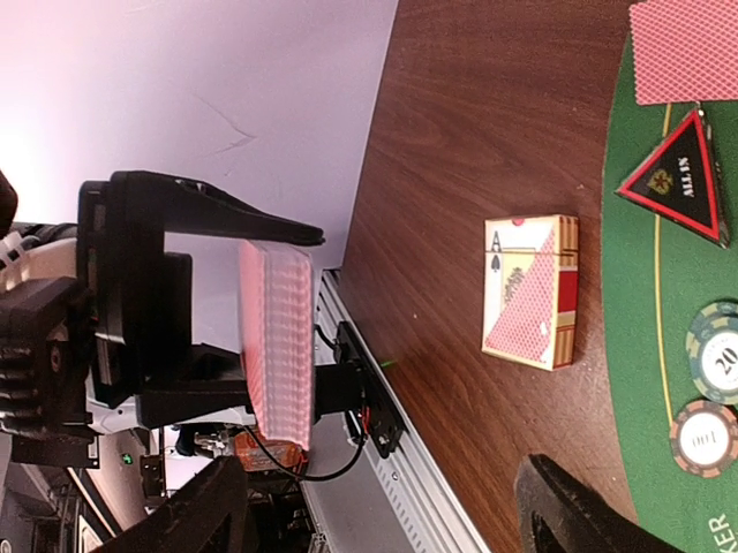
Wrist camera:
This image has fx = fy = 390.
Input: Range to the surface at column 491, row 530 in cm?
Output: 26.8 cm
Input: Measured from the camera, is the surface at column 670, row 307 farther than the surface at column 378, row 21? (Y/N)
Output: N
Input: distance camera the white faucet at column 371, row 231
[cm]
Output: I can't find the white faucet in this picture.
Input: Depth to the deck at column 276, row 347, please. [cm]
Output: 11.1 cm
